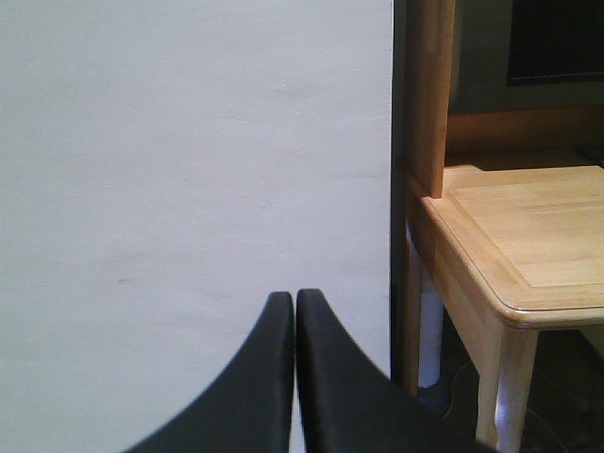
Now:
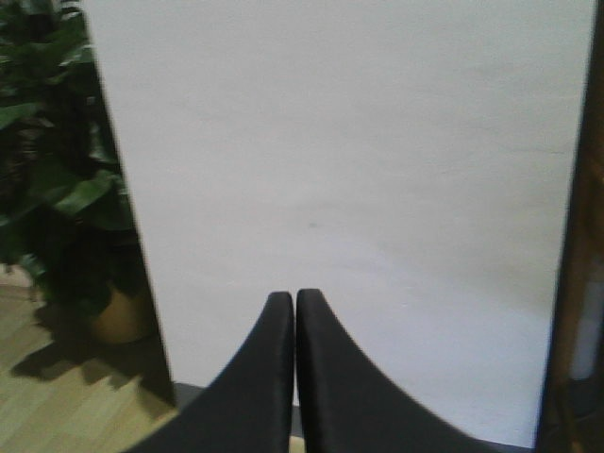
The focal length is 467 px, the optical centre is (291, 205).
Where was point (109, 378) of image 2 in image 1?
out of view
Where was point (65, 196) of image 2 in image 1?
out of view
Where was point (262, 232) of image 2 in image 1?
[61, 295]
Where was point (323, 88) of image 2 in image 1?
[110, 116]
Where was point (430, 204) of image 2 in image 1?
[255, 241]
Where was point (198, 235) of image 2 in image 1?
out of view
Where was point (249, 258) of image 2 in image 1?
[49, 328]
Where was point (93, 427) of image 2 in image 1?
out of view
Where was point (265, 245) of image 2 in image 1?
[67, 311]
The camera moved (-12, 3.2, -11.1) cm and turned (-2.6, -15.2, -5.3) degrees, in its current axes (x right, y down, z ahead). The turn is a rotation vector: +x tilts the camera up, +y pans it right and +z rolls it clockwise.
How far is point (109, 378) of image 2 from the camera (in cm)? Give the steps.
Same point in image 1: out of view, so can't triangulate
Estimated depth ≈ 148.1 cm
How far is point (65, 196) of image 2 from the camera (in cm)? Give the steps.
Same point in image 1: out of view, so can't triangulate
Estimated depth ≈ 111.1 cm
